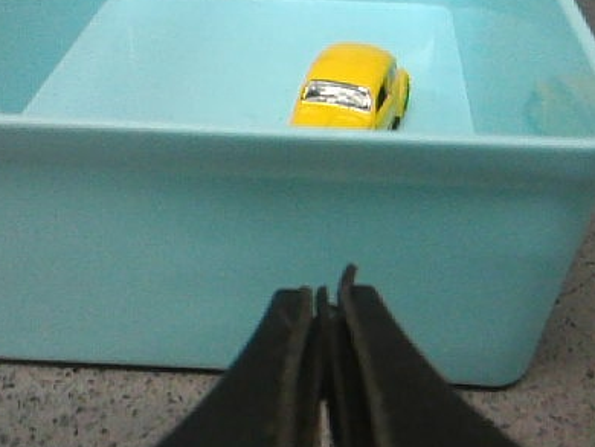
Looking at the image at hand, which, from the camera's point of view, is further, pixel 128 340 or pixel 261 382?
pixel 128 340

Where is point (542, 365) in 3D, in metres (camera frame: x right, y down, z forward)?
(0.080, 0.046, 0.247)

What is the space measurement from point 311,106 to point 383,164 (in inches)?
5.44

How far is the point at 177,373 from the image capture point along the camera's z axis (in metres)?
0.246

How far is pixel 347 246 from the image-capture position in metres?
0.198

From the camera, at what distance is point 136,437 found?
0.750ft

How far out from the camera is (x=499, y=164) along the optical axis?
0.173 metres

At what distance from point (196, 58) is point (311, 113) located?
0.126 meters

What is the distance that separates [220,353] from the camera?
0.235 m

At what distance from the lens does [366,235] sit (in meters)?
0.194

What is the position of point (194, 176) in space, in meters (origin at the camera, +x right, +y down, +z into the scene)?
(-0.025, -0.012, 0.184)

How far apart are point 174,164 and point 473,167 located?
0.072 metres

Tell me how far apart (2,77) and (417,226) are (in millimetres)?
227

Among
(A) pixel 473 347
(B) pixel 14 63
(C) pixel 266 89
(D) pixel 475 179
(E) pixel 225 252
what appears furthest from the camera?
(C) pixel 266 89

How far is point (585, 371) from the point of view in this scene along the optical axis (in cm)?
24.5

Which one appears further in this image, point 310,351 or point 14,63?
point 14,63

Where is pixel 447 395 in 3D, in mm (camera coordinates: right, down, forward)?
(17, 19, 85)

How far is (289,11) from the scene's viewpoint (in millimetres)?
455

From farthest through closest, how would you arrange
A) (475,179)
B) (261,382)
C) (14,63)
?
(14,63) > (475,179) > (261,382)

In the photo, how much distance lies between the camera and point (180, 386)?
242 mm

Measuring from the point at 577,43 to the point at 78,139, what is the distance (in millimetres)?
140

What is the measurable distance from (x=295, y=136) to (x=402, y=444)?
0.108 meters

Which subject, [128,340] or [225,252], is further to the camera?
[128,340]
